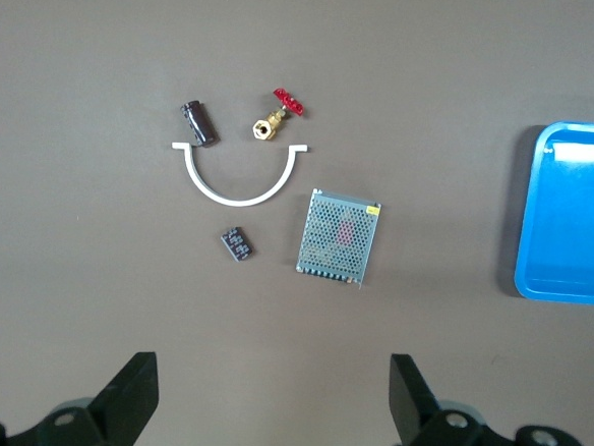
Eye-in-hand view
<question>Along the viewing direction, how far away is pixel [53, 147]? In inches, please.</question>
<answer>~23.8 in</answer>
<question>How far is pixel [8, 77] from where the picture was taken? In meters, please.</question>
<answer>~0.592 m</answer>
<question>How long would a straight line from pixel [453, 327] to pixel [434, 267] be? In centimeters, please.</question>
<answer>~10.5 cm</answer>
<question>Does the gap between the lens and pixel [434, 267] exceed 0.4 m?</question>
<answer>yes</answer>
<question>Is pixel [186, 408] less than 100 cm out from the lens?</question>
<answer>yes</answer>
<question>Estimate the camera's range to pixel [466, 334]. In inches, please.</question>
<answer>~24.9 in</answer>
